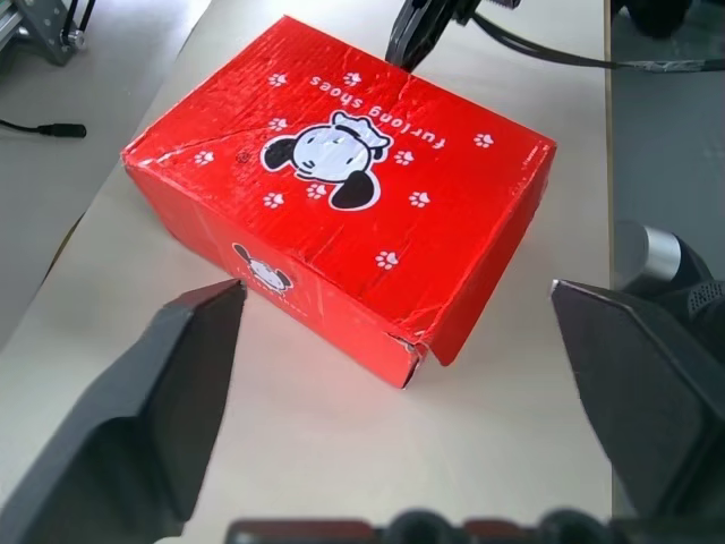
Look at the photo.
closer: pixel <600, 92> or pixel <394, 264>: pixel <394, 264>
relative depth pixel <540, 159> wrt pixel <694, 360> (m): 0.173
pixel <536, 163> camera distance (m): 0.237
depth reading for pixel <127, 518> (m): 0.064
pixel <411, 226> depth value (m): 0.220
pixel <600, 92> distance from pixel <540, 159> (m): 0.194
distance pixel <394, 264> to pixel <694, 360> (m): 0.149
